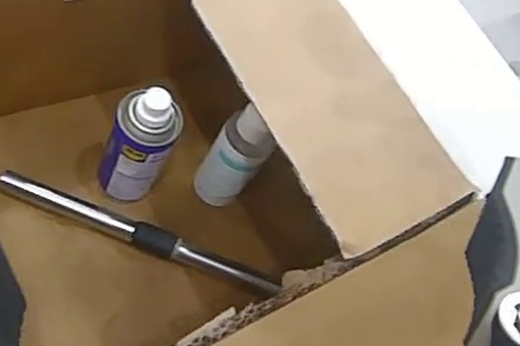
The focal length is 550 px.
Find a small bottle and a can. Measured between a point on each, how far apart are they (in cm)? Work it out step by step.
Small bottle: at (242, 142), depth ≈ 38.3 cm
Can: at (149, 122), depth ≈ 35.4 cm
Gap in the image plane ≈ 6.1 cm
Depth gap = 38.3 − 35.4 = 2.9 cm
Distance = √(gap in the image plane² + depth gap²) = √(6.1² + 2.9²) = 6.8 cm
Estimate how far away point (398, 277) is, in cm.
29.1
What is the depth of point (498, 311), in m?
0.084
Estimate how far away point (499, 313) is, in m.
0.084
